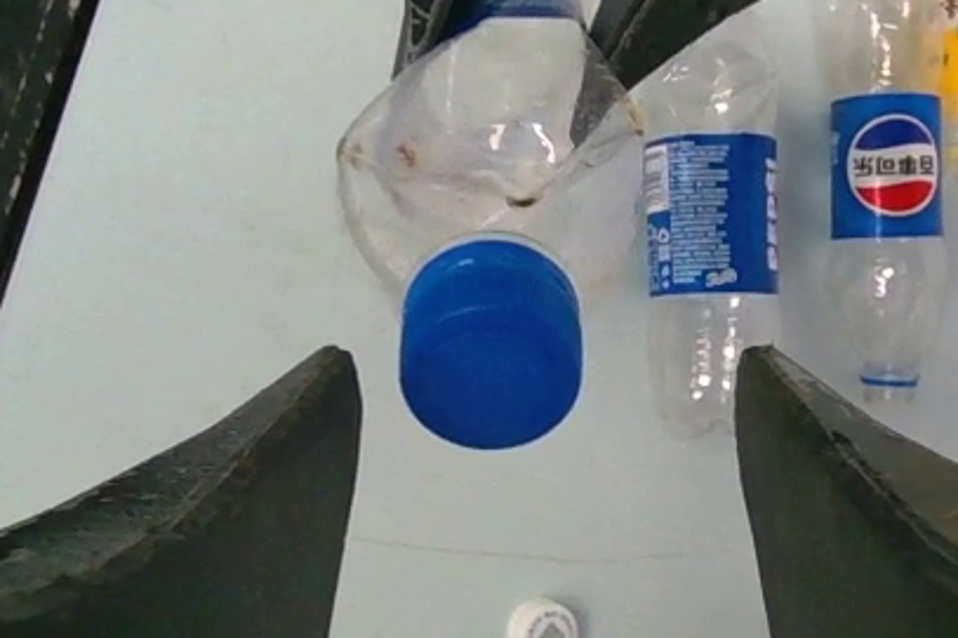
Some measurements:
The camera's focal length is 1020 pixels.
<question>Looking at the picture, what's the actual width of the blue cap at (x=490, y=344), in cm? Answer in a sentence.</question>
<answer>Width-wise, the blue cap at (x=490, y=344) comes in at 2.9 centimeters.</answer>
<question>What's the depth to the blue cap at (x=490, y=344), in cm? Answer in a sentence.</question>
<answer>In this image, the depth of the blue cap at (x=490, y=344) is roughly 15.8 centimeters.</answer>
